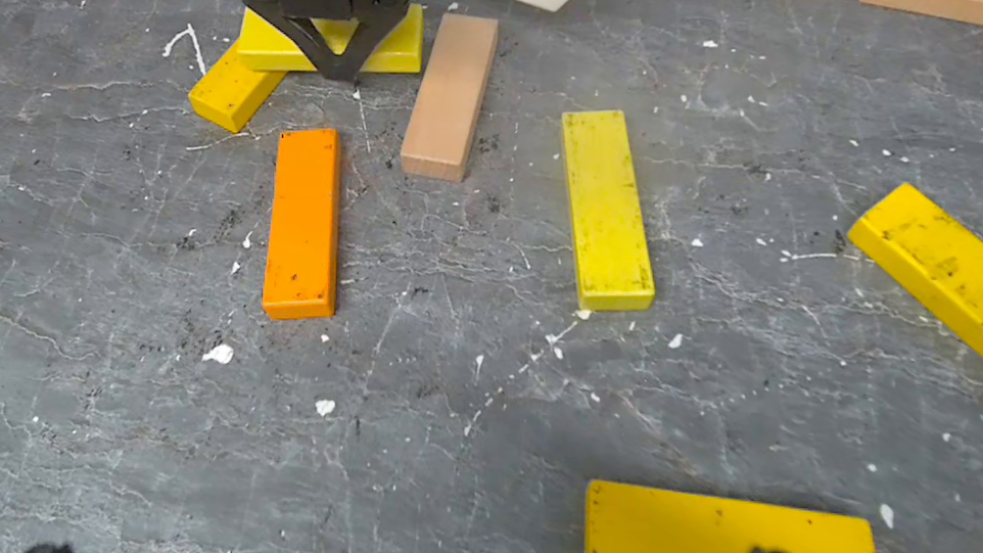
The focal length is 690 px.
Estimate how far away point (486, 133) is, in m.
0.342
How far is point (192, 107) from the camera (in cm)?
36.7
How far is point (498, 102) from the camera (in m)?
0.351
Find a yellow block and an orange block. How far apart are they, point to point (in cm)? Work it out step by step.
Yellow block: at (960, 278), depth ≈ 26.7 cm
Orange block: at (299, 282), depth ≈ 29.1 cm
Difference in the image plane ≈ 26.2 cm
Depth difference = 29.1 − 26.7 = 2.4 cm
Distance = √(difference in the image plane² + depth difference²) = √(26.2² + 2.4²) = 26.3 cm
